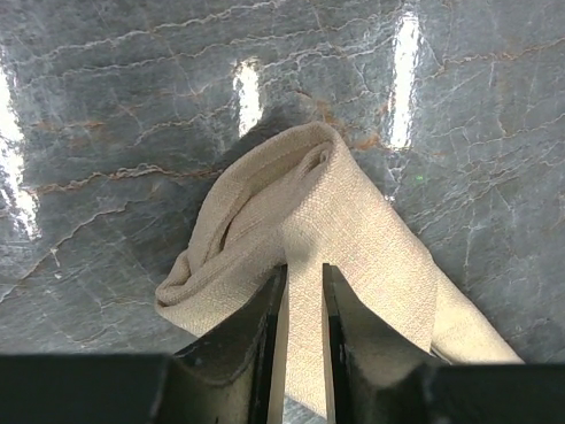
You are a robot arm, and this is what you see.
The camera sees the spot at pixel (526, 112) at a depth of 20 centimeters.
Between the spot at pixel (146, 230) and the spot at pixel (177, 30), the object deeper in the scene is the spot at pixel (146, 230).
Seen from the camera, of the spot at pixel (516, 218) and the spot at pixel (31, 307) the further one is the spot at pixel (516, 218).
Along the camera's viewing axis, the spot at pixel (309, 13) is 15 centimeters out.
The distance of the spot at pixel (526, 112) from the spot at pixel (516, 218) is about 6 centimeters.
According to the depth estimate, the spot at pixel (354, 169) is 14 centimeters from the camera.
